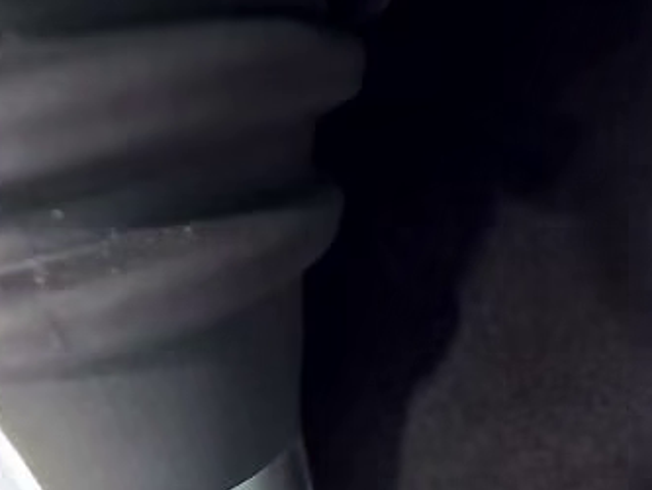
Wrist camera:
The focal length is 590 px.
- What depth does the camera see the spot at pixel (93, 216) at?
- 2.7 in.
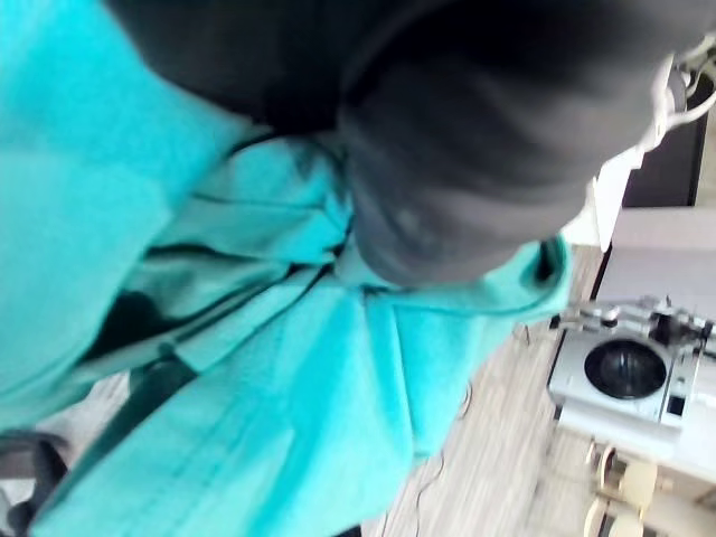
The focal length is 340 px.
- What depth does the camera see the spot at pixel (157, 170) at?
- 2.8 in.
